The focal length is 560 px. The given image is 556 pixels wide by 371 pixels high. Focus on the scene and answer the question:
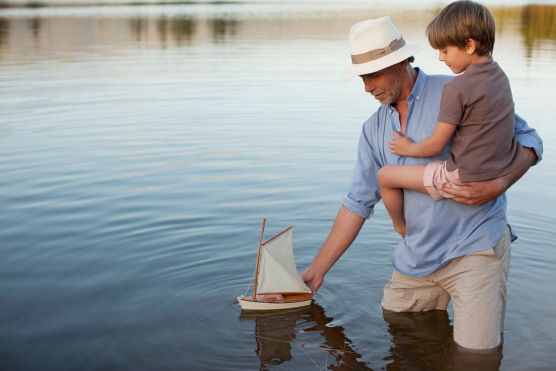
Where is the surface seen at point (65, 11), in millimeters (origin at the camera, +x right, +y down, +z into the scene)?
(-20169, -16499, 53188)

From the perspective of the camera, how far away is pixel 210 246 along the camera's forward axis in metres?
6.12

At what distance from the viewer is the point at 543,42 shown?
26.4m

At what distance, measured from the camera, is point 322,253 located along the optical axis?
4406 millimetres

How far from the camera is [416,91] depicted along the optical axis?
12.5ft

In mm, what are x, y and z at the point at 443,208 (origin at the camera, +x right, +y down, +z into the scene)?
(1107, 155, 3748)

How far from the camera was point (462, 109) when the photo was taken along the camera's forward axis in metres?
3.38

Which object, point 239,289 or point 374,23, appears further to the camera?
point 239,289

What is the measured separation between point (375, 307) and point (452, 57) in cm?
230

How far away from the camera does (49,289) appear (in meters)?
5.21

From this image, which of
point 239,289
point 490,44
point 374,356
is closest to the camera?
point 490,44

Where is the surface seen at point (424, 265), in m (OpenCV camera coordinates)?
(1.03, 0.56, 3.93)

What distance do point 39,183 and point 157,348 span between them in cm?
485

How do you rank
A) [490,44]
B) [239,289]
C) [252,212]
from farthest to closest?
[252,212] → [239,289] → [490,44]

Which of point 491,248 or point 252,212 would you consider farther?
point 252,212

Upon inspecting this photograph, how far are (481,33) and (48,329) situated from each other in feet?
12.7

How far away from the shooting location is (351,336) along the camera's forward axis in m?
4.42

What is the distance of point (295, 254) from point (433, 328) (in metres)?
1.88

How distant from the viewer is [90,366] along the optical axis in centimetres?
404

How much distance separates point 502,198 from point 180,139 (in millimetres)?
7713

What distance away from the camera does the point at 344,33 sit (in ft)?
114

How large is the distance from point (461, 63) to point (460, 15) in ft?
1.01
